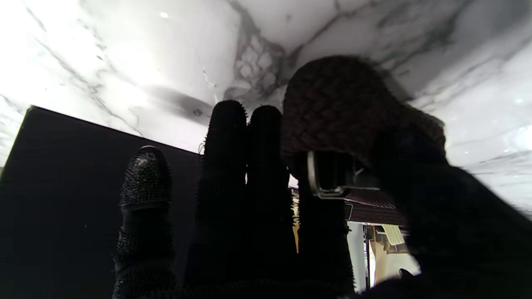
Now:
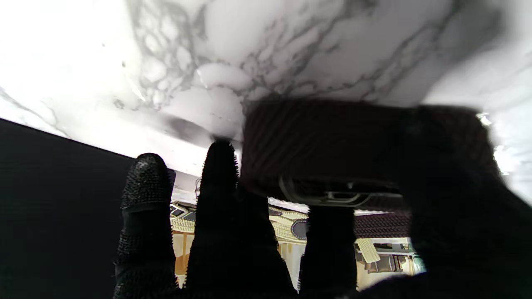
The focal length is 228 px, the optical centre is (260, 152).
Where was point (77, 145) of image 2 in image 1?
[148, 142]
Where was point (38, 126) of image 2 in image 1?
[119, 128]
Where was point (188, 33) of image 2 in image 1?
[279, 63]
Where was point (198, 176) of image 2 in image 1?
hidden
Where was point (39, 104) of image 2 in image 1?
[128, 112]
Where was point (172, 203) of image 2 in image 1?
hidden
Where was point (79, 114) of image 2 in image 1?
[159, 119]
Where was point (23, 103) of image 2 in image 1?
[115, 111]
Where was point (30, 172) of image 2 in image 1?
[118, 168]
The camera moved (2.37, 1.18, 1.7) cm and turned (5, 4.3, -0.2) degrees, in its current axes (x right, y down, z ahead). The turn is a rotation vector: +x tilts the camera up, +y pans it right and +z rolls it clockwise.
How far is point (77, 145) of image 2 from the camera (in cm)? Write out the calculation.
In image 1: (148, 142)
Lens distortion: small
Corrected for the turn = (148, 142) rotated by (-5, -4.3, 0.2) degrees = (126, 161)
Shift in x = 126 - 77 = 49 px
Pixels from centre = 126 - 260 = -134 px
Depth = (focal length · move right - pixels from centre · move ahead) / shift = (228 · 2.37 - (-134) · 1.7) / 49 = (540.36 - (-227.8)) / 49 = 768.16 / 49 = 15.7 cm
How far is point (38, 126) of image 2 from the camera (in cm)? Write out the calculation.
In image 1: (119, 128)
Lens distortion: small
Corrected for the turn = (119, 128) rotated by (-5, -4.3, 0.2) degrees = (95, 147)
Shift in x = 95 - 38 = 57 px
Pixels from centre = 95 - 260 = -165 px
Depth = (focal length · move right - pixels from centre · move ahead) / shift = (228 · 2.37 - (-165) · 1.7) / 57 = (540.36 - (-280.5)) / 57 = 820.86 / 57 = 14.4 cm
